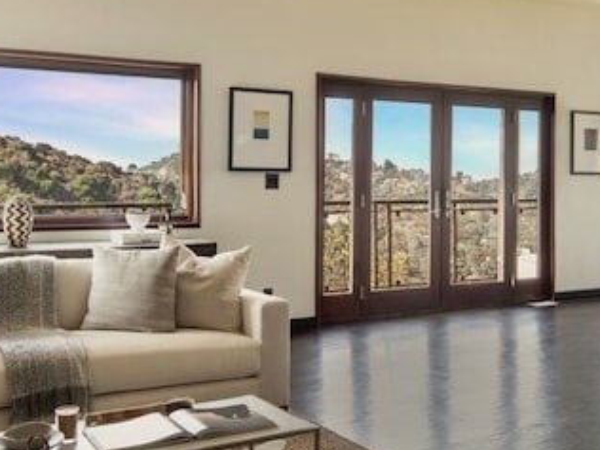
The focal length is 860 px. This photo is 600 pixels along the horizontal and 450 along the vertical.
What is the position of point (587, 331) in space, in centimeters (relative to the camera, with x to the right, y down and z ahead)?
(229, 84, 663)

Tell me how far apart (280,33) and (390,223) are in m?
1.89

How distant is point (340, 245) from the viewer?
7381 mm

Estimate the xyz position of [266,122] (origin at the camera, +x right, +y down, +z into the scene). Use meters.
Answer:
(-0.25, -0.80, 6.87)

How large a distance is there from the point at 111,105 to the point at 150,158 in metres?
0.47

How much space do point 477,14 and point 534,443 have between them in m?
5.12

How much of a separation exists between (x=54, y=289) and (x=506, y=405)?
239 centimetres

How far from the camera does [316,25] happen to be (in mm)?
7106

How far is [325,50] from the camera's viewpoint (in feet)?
23.4

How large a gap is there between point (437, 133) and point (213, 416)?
5.42 meters

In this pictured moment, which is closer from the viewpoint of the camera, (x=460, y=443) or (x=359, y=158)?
(x=460, y=443)

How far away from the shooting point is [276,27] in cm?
693

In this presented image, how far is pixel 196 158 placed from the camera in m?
6.60

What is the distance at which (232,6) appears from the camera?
22.2ft

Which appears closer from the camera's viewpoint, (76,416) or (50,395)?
(76,416)

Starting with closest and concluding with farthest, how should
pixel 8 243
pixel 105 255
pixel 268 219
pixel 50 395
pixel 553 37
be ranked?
pixel 50 395, pixel 105 255, pixel 8 243, pixel 268 219, pixel 553 37

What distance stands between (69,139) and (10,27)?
0.81m

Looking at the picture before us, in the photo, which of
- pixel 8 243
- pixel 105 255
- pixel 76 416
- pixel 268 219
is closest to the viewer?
pixel 76 416

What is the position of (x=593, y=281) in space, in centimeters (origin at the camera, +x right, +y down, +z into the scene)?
(307, 59, 872)

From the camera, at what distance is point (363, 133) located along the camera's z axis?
7.42m

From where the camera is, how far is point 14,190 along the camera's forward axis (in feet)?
19.8

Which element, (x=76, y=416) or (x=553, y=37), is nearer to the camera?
(x=76, y=416)

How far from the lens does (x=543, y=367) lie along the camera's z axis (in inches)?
210
